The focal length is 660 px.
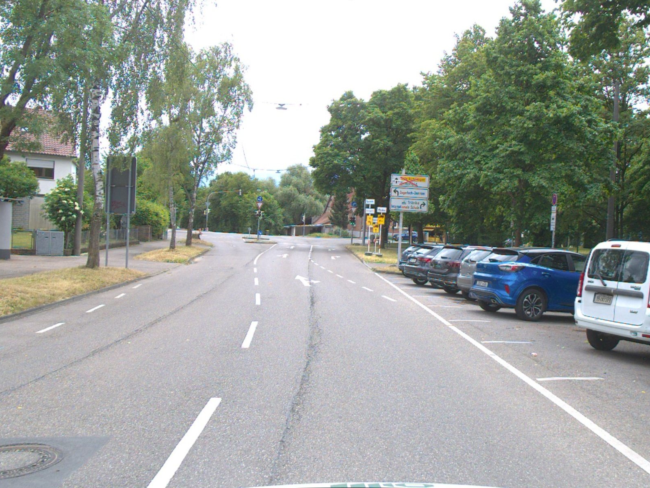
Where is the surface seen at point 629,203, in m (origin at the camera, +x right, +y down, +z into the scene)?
(16.56, -2.10, 35.17)

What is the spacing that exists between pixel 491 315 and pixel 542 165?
14589 millimetres

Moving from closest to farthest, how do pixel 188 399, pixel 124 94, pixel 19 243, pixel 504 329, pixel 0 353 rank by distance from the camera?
pixel 188 399
pixel 0 353
pixel 504 329
pixel 124 94
pixel 19 243

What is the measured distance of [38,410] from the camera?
6037mm

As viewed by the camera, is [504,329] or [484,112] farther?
[484,112]

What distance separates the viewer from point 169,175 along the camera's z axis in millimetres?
37388

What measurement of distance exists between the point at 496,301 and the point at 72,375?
9.08m

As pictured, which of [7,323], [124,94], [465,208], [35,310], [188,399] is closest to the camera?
[188,399]

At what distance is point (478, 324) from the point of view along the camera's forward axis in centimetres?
1198

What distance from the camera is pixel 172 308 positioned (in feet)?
49.2

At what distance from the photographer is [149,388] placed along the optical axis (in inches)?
274

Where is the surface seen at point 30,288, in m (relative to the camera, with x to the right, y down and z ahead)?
(-6.95, 1.01, 15.75)

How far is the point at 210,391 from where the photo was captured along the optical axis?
22.4ft

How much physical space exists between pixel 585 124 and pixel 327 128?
35399 millimetres

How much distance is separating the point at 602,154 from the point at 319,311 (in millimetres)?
18366

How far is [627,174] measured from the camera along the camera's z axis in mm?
31589

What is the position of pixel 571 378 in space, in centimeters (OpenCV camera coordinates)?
(283, 147, 743)

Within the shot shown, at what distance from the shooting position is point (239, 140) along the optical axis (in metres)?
45.1

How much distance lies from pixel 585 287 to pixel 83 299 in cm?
1223

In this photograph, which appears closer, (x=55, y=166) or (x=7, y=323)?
(x=7, y=323)

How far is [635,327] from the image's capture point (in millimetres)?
8891

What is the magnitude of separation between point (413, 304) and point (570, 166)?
13.6 metres

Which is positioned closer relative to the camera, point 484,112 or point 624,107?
point 484,112
